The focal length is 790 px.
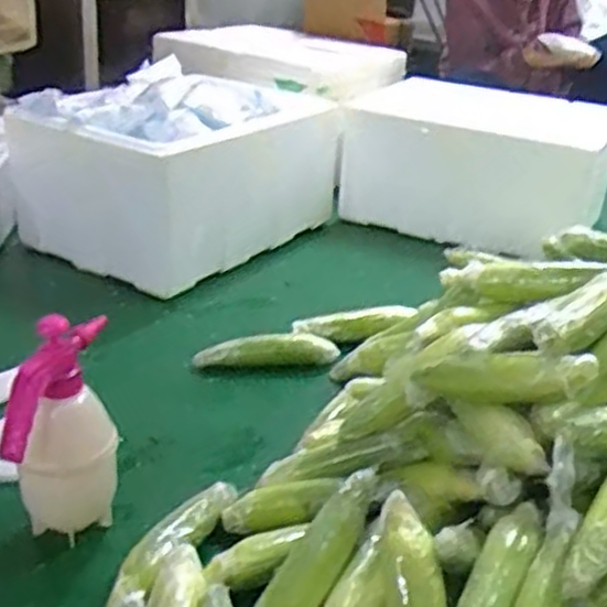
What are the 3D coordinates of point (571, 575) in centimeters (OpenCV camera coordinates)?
(23.3, 23.6, 68.1)

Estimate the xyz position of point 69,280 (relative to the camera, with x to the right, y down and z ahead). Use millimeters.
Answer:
(-469, -46, 1613)

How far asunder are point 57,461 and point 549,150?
1342mm

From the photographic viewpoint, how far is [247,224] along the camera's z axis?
1848 millimetres

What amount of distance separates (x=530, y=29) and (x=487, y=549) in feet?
5.697

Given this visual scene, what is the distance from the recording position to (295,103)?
174.6 cm

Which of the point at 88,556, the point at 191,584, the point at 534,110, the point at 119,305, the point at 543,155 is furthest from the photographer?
the point at 534,110

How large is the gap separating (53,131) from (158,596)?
1055 millimetres

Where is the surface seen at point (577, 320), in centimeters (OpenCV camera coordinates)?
(29.0, 1.7, 82.8)

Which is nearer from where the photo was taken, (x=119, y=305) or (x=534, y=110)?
(x=119, y=305)

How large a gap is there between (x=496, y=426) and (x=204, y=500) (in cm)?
36.0

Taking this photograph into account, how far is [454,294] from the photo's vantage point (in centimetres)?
109.6

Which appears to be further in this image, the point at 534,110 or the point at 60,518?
the point at 534,110

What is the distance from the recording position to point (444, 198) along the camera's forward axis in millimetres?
1877

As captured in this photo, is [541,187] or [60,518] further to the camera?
[541,187]

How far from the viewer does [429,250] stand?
1.777 meters

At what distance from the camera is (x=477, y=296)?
1.071 metres

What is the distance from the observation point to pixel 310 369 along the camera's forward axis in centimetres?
134.3

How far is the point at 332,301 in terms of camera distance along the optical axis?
5.335 feet

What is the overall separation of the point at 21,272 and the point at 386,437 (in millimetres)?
974

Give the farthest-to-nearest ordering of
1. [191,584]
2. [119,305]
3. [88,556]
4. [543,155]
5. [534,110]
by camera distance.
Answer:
[534,110] > [543,155] > [119,305] > [88,556] > [191,584]

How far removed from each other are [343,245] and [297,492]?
38.19 inches

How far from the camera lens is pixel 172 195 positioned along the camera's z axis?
1.709 metres
